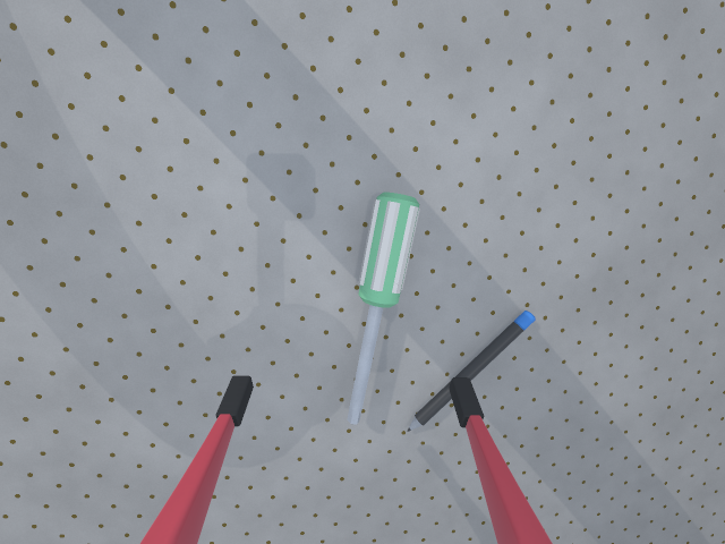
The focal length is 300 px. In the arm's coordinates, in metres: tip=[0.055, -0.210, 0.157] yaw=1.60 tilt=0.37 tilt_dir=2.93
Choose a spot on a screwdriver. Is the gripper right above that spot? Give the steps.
Screwdriver: pixel (382, 277)
Spot straight below the gripper: (341, 312)
Error right in the image ~ 0.021 m
Error up in the image ~ 0.028 m
Image right, in the arm's axes = (cos(yaw), sin(yaw)) = (cos(1.60), sin(1.60)) = (-0.029, 1.000)
Image up, in the arm's axes = (-sin(yaw), cos(yaw)) = (-1.000, -0.029)
Move = error right * image right + error up * image up = 0.021 * (-0.029, 1.000) + 0.028 * (-1.000, -0.029) = (-0.029, 0.020) m
Goal = tip + move = (0.055, -0.210) + (-0.029, 0.020) = (0.026, -0.190) m
Length of the move = sqrt((-0.029)**2 + 0.020**2) = 0.035 m
Lined up (within 0.02 m)? 0.035 >= 0.02, so no
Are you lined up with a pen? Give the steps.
Pen: pixel (474, 367)
Spot straight below the gripper: (341, 312)
Error right in the image ~ 0.090 m
Error up in the image ~ -0.039 m
Image right, in the arm's axes = (cos(yaw), sin(yaw)) = (cos(1.60), sin(1.60)) = (-0.029, 1.000)
Image up, in the arm's axes = (-sin(yaw), cos(yaw)) = (-1.000, -0.029)
Move = error right * image right + error up * image up = 0.090 * (-0.029, 1.000) + (-0.039) * (-1.000, -0.029) = (0.036, 0.091) m
Goal = tip + move = (0.055, -0.210) + (0.036, 0.091) = (0.091, -0.119) m
Length of the move = sqrt(0.036**2 + 0.091**2) = 0.098 m
Lined up (within 0.02 m)? 0.098 >= 0.02, so no
